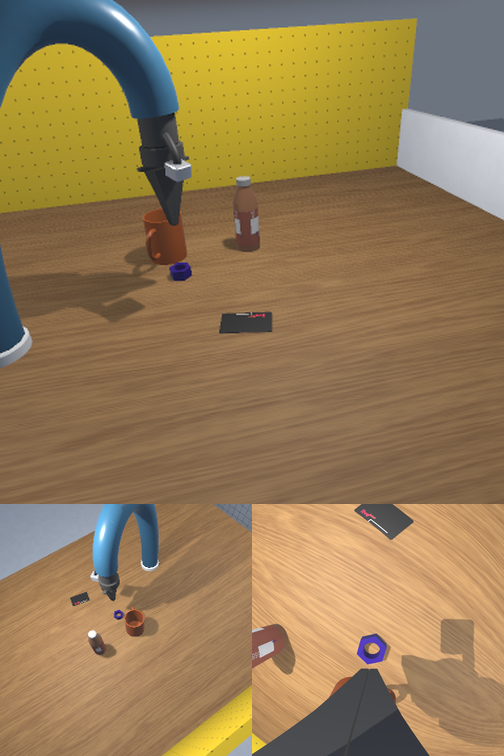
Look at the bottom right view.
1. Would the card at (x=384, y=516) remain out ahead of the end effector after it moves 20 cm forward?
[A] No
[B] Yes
A
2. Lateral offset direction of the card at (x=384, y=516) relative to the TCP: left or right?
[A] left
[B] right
B
